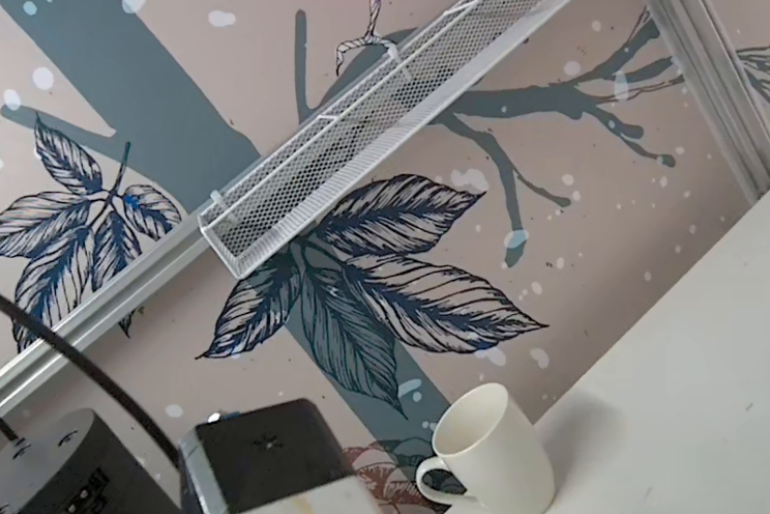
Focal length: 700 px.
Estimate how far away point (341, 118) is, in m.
0.648
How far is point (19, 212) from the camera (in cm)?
62.5
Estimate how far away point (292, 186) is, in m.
0.642
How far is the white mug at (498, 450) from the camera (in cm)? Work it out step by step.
Actual size: about 10.7 cm
Edge pixels: (433, 435), (550, 463)
Apparent size = sqrt((550 - 433)^2 + (463 - 435)^2) = 120 px
Depth = focal length * actual size / apparent size = 700 * 10.7 / 120 = 62.4 cm
